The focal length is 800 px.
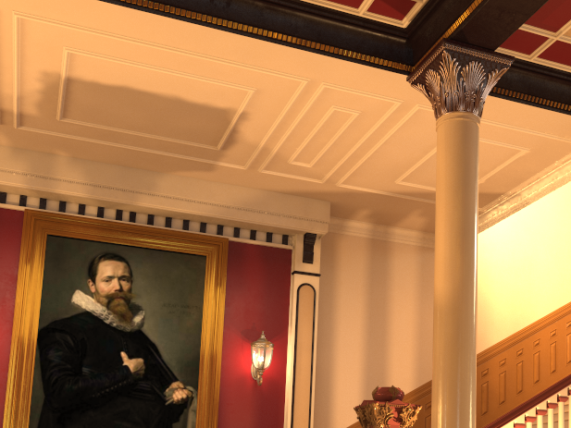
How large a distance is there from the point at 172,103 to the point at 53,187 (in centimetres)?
220

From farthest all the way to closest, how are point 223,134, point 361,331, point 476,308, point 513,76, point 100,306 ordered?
point 361,331
point 100,306
point 223,134
point 513,76
point 476,308

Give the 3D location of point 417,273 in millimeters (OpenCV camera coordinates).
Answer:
(1987, 870, 12104)

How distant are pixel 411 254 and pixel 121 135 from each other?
4701 mm

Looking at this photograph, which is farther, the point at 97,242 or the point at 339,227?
the point at 339,227

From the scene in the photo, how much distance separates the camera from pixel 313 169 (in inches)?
407

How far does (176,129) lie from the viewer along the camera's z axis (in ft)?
31.2

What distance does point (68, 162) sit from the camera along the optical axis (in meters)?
10.4

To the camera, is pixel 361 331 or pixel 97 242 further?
pixel 361 331

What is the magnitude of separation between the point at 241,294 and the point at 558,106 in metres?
4.93

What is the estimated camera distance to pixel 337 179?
417 inches

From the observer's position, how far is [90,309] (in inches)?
402

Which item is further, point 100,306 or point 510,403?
point 510,403

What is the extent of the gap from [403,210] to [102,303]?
14.0 feet

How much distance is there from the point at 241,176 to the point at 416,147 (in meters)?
2.36

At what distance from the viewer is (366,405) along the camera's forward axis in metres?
7.11

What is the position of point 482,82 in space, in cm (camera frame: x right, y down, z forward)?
(160, -106, 684)

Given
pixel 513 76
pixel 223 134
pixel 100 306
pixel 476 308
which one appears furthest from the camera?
pixel 100 306

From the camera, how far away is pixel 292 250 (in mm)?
11332

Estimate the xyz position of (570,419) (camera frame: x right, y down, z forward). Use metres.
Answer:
(2.92, 2.04, 7.77)

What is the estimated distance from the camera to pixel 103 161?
10.4 m

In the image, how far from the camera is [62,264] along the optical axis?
10300 millimetres

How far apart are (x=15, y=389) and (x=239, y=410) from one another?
273 centimetres
